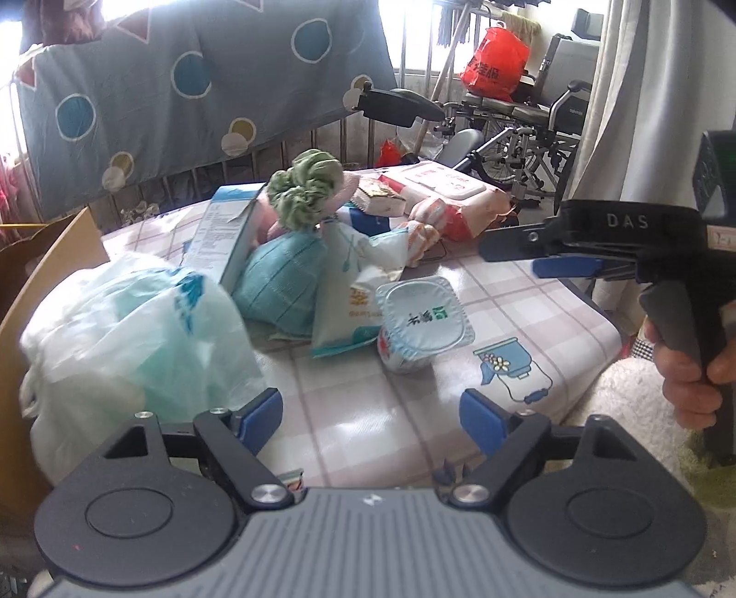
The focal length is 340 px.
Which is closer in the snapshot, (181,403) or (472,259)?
(181,403)

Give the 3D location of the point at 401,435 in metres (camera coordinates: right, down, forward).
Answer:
(0.021, 0.091, 0.243)

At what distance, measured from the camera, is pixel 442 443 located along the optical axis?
0.781 feet

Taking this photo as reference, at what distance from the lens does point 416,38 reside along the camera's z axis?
1.298 metres

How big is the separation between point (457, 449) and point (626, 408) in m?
0.174

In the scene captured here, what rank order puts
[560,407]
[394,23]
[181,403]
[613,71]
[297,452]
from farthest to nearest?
[394,23], [613,71], [560,407], [297,452], [181,403]

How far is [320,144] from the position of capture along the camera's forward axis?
1.528 meters

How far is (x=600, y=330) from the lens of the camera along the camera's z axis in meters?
0.317

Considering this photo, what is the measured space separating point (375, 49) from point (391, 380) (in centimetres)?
158.4

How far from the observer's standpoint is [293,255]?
0.281 metres

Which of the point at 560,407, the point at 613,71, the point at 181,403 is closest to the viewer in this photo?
the point at 181,403

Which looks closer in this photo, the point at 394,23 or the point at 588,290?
the point at 588,290

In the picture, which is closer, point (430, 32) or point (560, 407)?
point (560, 407)

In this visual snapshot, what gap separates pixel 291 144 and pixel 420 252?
1.379m

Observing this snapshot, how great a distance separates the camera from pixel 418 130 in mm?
1460

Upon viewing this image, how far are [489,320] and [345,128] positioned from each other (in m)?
1.518

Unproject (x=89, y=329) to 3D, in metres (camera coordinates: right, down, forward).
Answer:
(-0.151, 0.009, 0.135)

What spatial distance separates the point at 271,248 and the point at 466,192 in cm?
28.9

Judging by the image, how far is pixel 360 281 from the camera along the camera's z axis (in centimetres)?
31.1

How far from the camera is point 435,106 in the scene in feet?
3.464

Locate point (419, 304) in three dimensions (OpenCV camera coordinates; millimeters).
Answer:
(34, -6, 256)

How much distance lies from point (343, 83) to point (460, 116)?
0.547 meters

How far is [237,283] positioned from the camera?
0.315 m
